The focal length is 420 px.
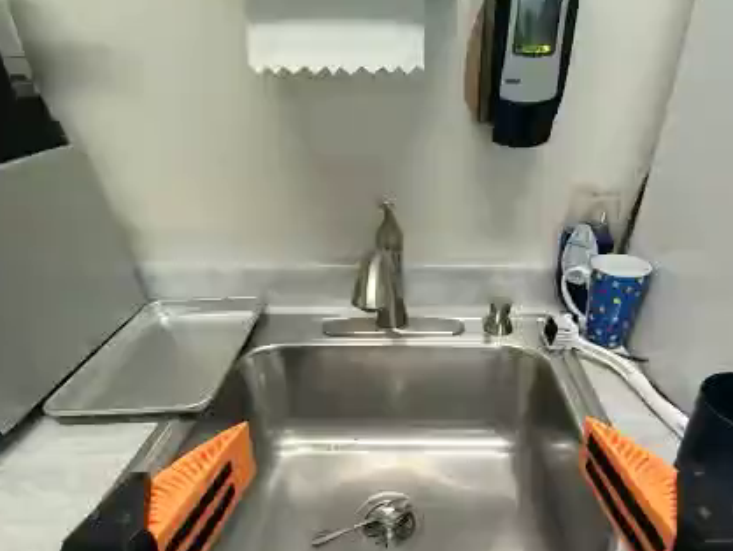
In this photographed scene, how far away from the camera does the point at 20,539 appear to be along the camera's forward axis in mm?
458

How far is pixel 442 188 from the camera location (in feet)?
2.482

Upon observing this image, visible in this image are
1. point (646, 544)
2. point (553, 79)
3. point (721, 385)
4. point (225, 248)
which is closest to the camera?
point (646, 544)

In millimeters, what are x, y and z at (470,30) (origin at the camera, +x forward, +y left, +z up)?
(656, -157, 357)

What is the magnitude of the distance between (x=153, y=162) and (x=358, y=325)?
448 mm

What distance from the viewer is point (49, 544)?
451mm

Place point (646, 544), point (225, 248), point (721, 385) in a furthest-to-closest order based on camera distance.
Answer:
point (225, 248) > point (721, 385) > point (646, 544)

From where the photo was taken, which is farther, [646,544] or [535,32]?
[535,32]

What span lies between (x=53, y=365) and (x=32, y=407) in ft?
0.212

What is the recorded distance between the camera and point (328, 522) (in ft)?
2.104

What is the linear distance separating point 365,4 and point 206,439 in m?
0.579

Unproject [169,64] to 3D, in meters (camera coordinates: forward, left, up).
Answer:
(0.723, 0.297, 0.316)

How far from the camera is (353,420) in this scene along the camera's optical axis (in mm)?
772

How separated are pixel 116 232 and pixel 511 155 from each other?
2.279 ft

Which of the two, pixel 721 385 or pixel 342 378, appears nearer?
pixel 721 385

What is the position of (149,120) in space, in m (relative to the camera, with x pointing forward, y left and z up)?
(0.762, 0.348, 0.246)

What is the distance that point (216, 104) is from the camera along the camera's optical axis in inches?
29.15

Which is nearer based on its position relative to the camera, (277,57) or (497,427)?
(277,57)

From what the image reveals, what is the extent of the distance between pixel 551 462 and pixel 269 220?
64.1 cm

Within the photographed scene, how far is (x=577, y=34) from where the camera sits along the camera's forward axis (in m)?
0.628

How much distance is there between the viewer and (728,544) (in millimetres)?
88

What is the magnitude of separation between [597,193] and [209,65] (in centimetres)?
64.2

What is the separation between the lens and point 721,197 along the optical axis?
0.464m
